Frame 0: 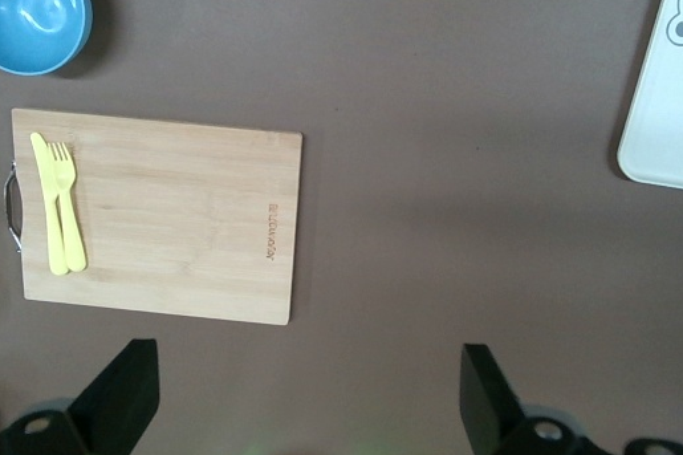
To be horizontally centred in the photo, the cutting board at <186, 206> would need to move right.
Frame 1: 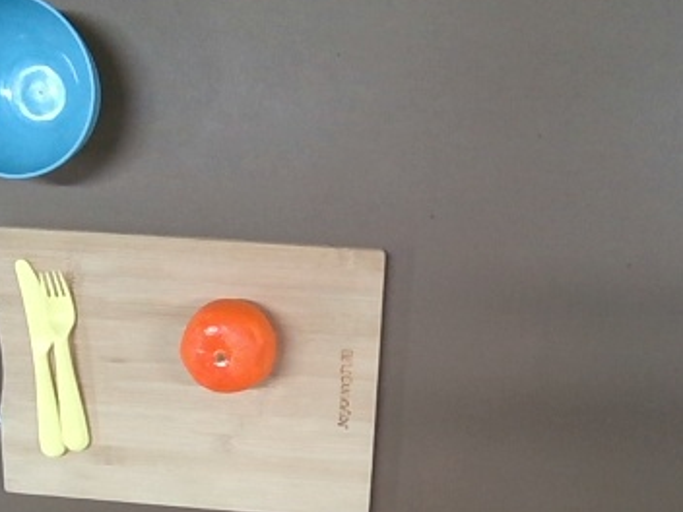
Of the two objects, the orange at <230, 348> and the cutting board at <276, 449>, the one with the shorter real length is the orange.
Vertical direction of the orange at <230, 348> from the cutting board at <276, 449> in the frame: up
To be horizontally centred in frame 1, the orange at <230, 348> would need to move right.
